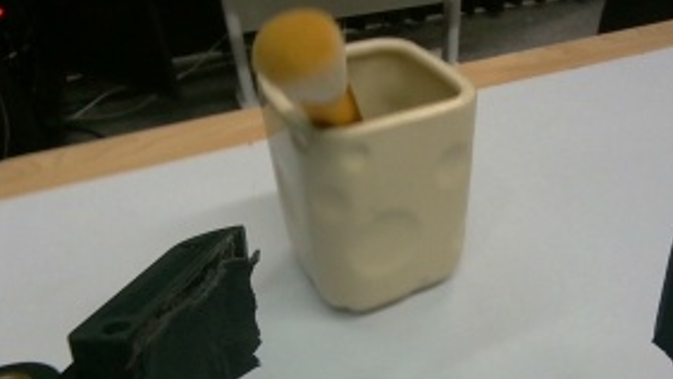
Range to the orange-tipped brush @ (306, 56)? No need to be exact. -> Roughly 16 cm.
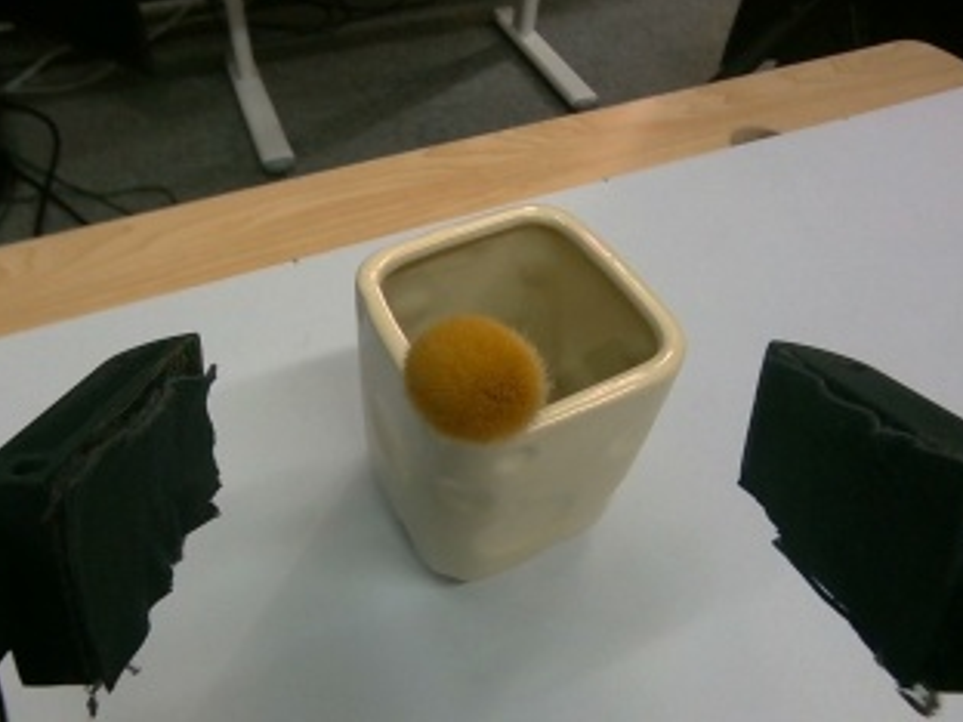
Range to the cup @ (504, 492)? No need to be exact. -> Roughly 19 cm.
